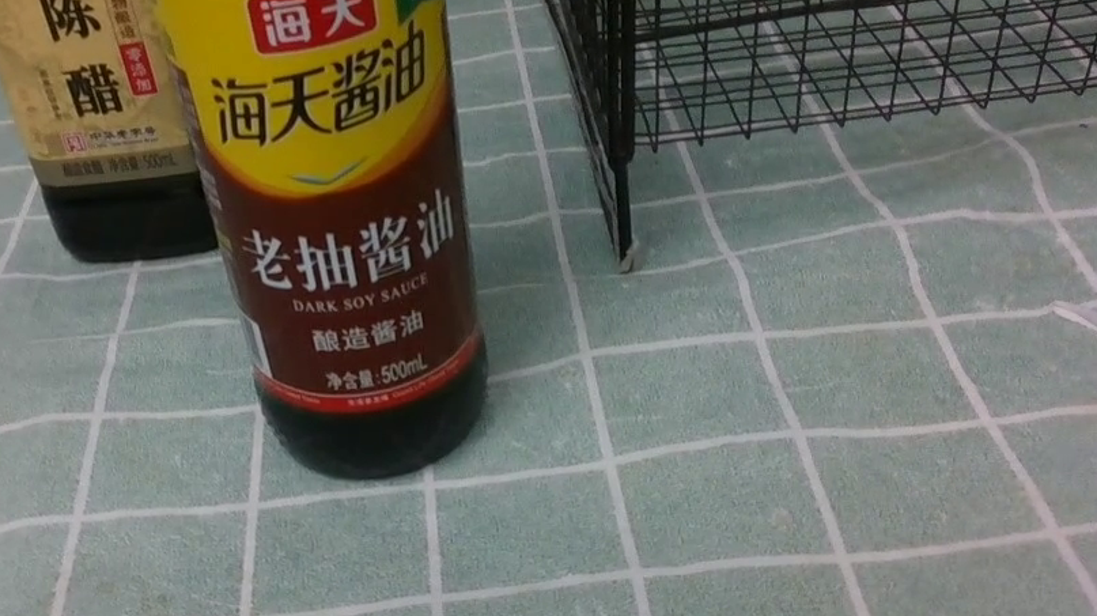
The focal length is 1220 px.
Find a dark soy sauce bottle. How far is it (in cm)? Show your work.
Position in the image: (340, 196)
Endpoints: (210, 206), (463, 177)
Span in pixels = sqrt((463 - 210)**2 + (206 - 177)**2) = 255 px
True span ~ 5.9 cm
Depth = focal length * true span / span in pixels = 1220 * 5.9 / 255 = 28.2 cm
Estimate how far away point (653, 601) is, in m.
0.287
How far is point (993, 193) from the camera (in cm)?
38.5
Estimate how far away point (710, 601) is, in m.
0.285
